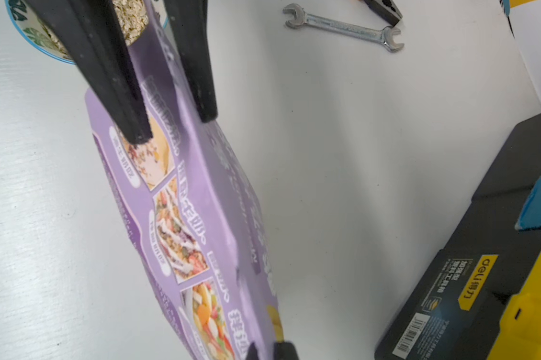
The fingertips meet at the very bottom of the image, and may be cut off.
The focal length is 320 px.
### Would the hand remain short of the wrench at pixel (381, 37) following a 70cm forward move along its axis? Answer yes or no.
no

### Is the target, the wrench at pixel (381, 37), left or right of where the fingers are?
That's right.

